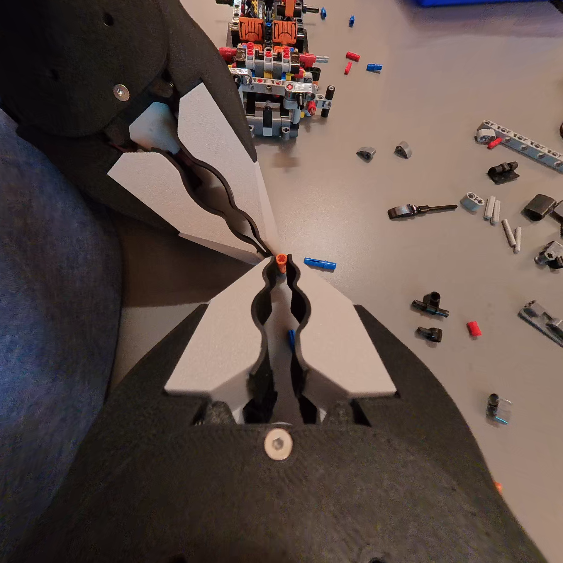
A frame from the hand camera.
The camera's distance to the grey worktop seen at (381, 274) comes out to 0.178 m.
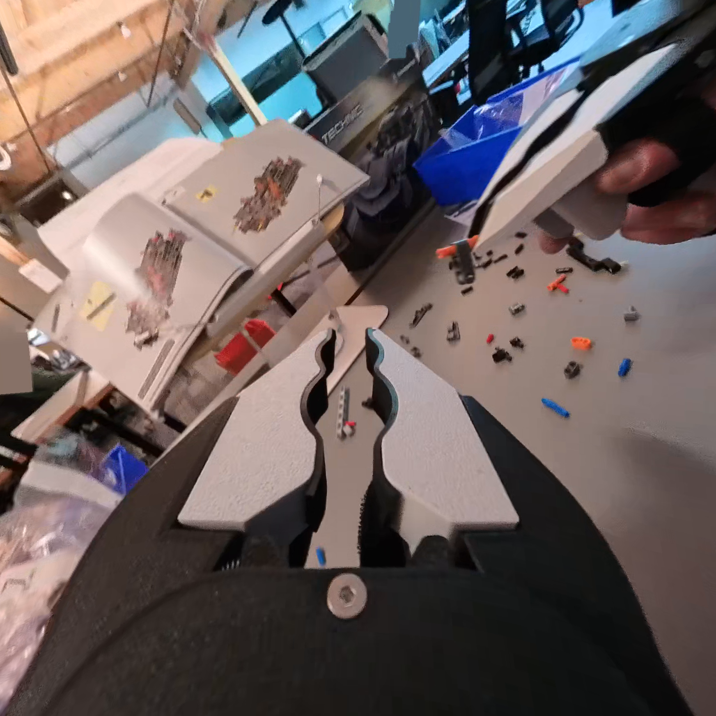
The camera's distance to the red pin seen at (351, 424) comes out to 0.397 m.
